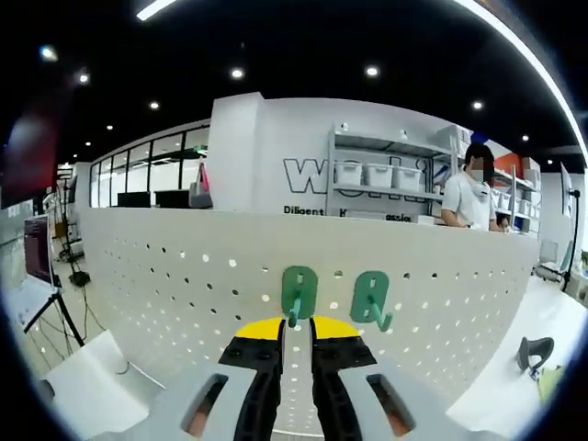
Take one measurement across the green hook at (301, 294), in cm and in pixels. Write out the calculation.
Physical span ≈ 2.5 cm
Endpoints: (281, 294), (316, 294)
Span in pixels = 316 - 281 = 35 px
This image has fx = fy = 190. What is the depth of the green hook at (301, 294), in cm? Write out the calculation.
Depth = focal length · physical span / span in pixels = 190 · 2.5 / 35 = 13.6 cm
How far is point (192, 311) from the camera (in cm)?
15.7
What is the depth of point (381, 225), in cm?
11.9
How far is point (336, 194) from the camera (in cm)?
244.2
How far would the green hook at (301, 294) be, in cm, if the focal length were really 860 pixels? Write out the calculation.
Depth = focal length · physical span / span in pixels = 860 · 2.5 / 35 = 61.4 cm
